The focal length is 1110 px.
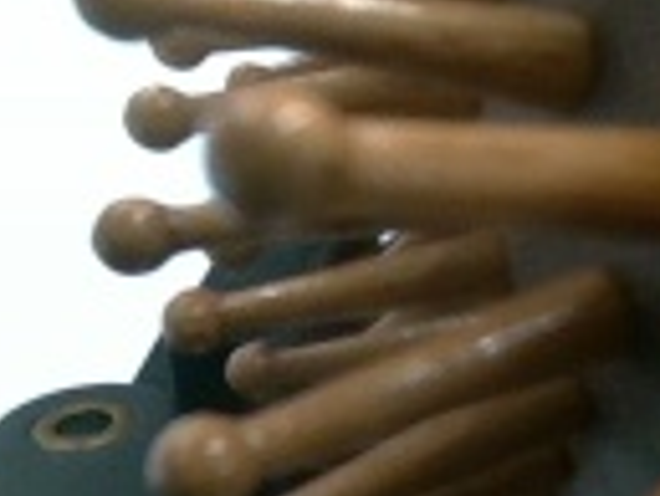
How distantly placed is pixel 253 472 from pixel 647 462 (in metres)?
0.027

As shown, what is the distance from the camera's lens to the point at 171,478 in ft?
0.251

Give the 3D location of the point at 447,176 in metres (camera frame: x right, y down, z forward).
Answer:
(0.006, -0.004, 0.058)

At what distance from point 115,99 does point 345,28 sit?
0.281 metres

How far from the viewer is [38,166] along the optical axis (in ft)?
1.021

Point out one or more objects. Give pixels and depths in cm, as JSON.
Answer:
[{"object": "round-tipped bristles", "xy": [452, 375], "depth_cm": 7.6}]

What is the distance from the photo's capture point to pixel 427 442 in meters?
0.081

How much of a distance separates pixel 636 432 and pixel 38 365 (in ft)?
0.701

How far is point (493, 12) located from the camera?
72mm

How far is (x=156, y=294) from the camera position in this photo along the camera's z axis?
0.301 metres

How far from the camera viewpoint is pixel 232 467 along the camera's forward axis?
0.076 metres

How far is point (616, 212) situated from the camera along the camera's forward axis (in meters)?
0.059

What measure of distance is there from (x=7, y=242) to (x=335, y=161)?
0.247m

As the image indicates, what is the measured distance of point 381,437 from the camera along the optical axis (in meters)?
0.078

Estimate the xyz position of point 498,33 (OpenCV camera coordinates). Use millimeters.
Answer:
(11, -14, 72)
